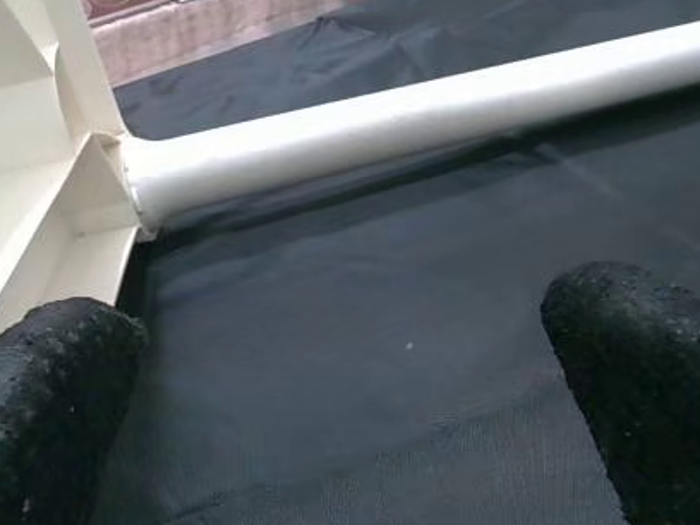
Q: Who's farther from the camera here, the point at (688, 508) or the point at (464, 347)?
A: The point at (464, 347)
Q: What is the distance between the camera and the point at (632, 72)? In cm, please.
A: 35.4 centimetres
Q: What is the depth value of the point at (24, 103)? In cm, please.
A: 26.5 centimetres
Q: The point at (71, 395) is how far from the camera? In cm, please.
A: 7.6 centimetres
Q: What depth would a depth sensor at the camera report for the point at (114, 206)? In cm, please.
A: 29.7 centimetres
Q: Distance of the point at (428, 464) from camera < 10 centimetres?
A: Nope
